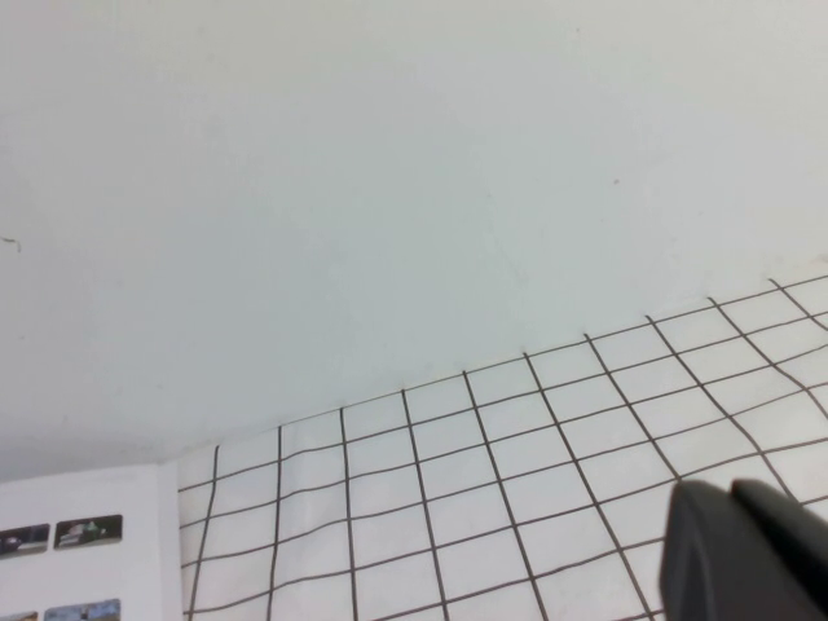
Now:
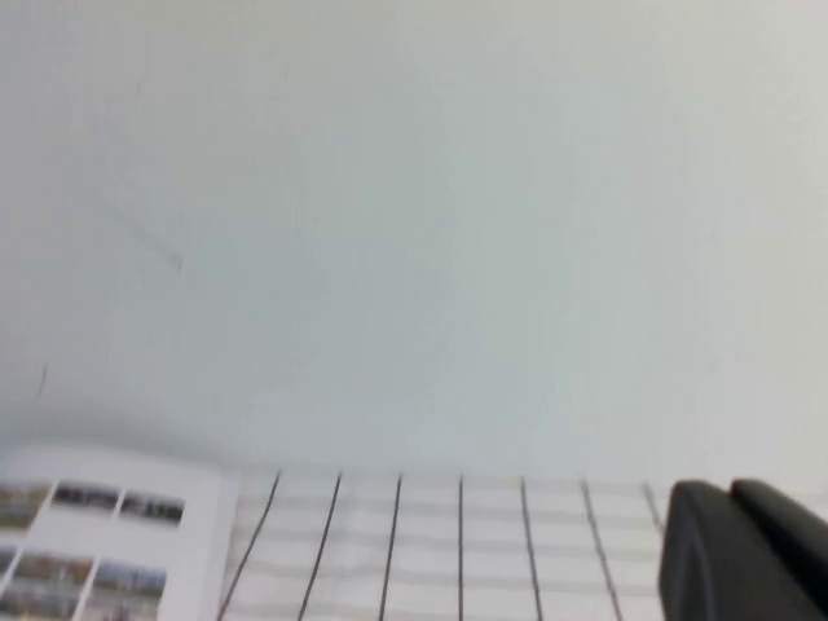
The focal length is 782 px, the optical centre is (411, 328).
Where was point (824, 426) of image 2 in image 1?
[751, 221]
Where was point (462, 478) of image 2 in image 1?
[404, 391]
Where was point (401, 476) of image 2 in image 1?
[342, 408]
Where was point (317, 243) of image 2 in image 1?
[160, 201]
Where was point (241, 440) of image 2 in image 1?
[165, 428]
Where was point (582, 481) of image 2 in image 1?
[527, 356]
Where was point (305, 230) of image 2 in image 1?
[141, 191]
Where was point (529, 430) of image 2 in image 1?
[456, 322]
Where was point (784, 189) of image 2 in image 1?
out of view
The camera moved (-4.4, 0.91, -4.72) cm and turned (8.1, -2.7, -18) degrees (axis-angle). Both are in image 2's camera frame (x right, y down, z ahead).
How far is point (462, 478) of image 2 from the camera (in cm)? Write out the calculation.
Match in image 1: (404, 391)
Lens distortion: small
With the camera's turn undone = (404, 391) rotated by (-8.1, 2.7, 18) degrees = (404, 503)
Shift in x = 404 − 462 = -58 px
Pixels from centre = 404 − 411 = -7 px
Depth = (focal length × move right − pixels from centre × move ahead) / shift = (782 × (-4.4) − (-7) × (-4.72)) / (-58) = (-3440.8 − 33.04) / (-58) = -3473.84 / (-58) = 59.9 cm
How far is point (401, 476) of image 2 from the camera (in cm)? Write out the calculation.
Match in image 1: (342, 408)
Lens distortion: small
With the camera's turn undone = (342, 408) rotated by (-8.1, 2.7, 18) degrees = (338, 500)
Shift in x = 338 − 401 = -63 px
Pixels from centre = 338 − 411 = -73 px
Depth = (focal length × move right − pixels from centre × move ahead) / shift = (782 × (-4.4) − (-73) × (-4.72)) / (-63) = (-3440.8 − 344.56) / (-63) = -3785.36 / (-63) = 60.1 cm
